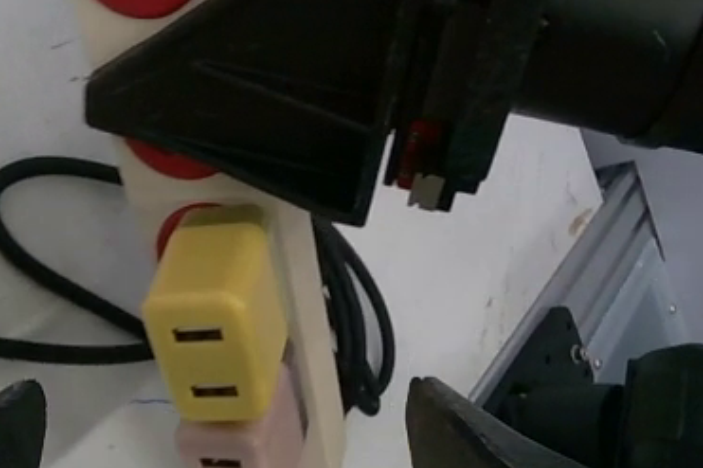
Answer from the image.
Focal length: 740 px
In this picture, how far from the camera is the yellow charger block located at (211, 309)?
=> 0.171 metres.
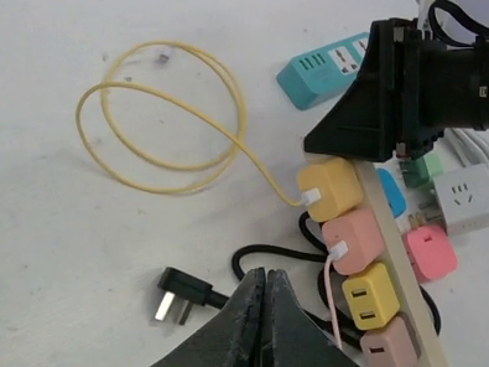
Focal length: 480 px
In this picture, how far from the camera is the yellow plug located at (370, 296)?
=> 0.358 metres.
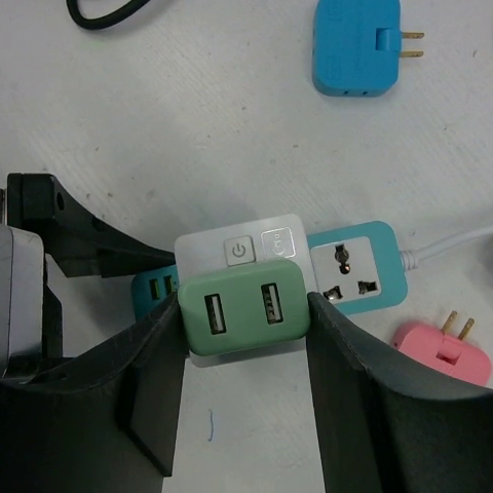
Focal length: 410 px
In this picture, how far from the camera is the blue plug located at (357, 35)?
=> 0.258 metres.
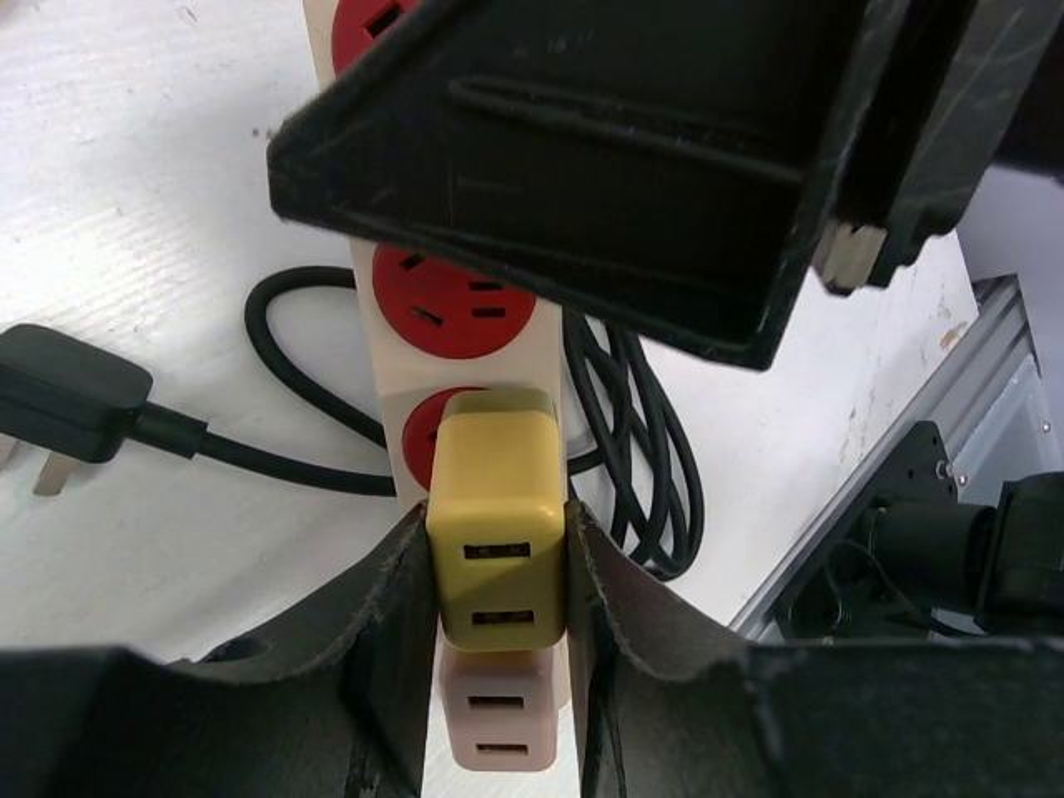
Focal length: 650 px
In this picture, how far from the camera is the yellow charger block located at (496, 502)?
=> 0.120 metres.
